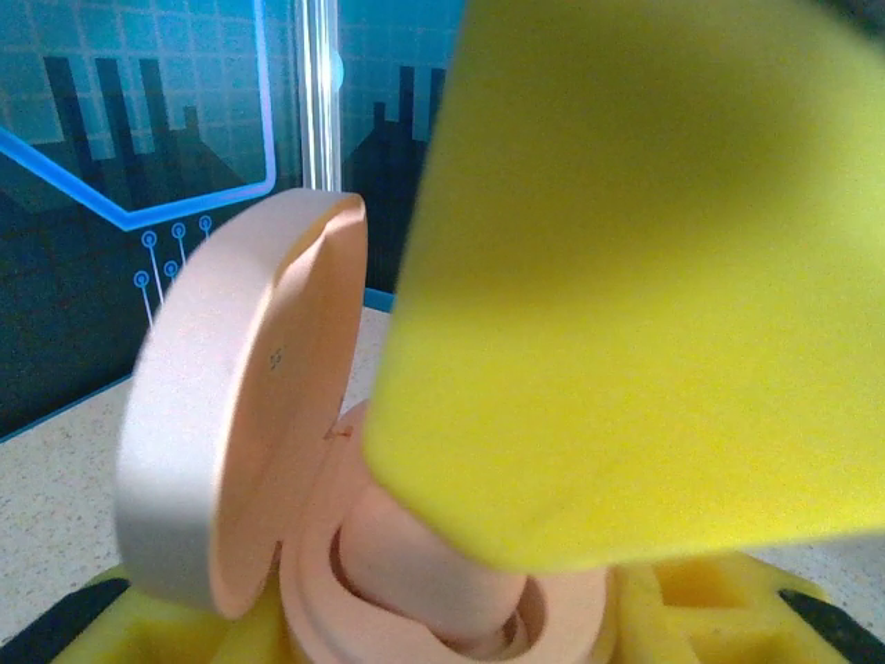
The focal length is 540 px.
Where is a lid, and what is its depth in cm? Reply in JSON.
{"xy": [244, 360], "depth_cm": 3.9}
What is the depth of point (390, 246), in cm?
76.7
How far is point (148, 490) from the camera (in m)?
0.04
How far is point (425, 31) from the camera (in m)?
0.62
